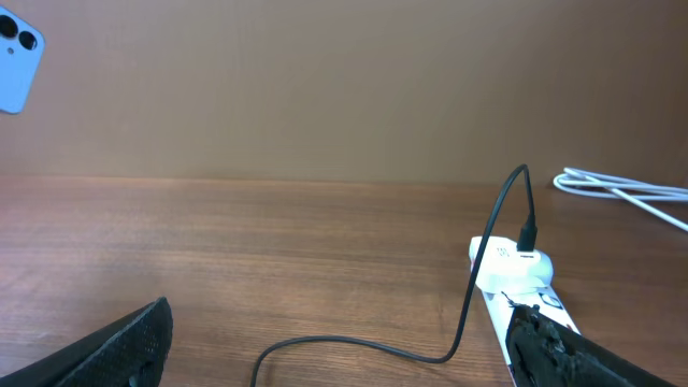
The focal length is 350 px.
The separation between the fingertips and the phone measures 31 cm.
